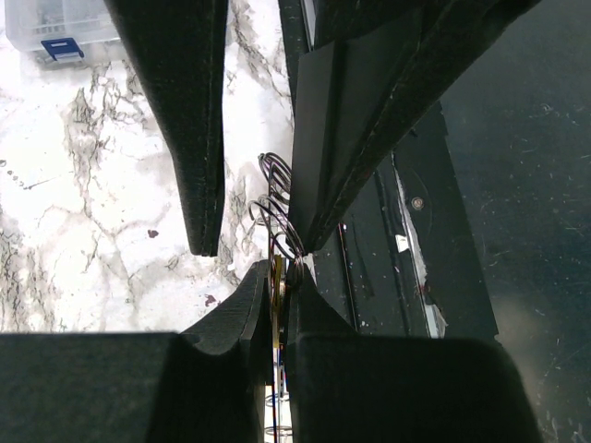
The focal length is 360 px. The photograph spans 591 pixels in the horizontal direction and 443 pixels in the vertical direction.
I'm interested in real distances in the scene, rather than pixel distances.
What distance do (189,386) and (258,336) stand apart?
3.9 cm

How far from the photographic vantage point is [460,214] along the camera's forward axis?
1.141ft

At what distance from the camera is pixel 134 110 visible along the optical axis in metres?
0.35

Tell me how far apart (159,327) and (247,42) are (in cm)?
30.0

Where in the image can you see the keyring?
(275, 208)

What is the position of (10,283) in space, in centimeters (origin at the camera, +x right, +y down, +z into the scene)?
(-24.1, 4.8, 29.9)

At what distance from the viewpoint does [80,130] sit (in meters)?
0.34

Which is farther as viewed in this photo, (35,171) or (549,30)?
(549,30)

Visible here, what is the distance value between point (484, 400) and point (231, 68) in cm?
39.9

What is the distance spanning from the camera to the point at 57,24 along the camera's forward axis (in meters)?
0.33

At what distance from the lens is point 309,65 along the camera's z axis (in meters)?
0.10

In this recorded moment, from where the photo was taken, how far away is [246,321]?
85mm

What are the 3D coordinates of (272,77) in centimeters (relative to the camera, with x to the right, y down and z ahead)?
(-2.7, -15.6, 37.7)

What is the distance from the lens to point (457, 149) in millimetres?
369

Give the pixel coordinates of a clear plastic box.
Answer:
(55, 28)

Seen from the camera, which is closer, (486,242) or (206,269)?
(206,269)

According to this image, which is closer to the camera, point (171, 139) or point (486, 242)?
point (171, 139)

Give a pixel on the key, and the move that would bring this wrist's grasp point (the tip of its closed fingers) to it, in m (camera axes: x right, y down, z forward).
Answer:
(275, 280), offset (-0.001, -0.001, -0.027)

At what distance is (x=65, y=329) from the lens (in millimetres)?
293

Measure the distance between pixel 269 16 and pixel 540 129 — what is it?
1.050 feet
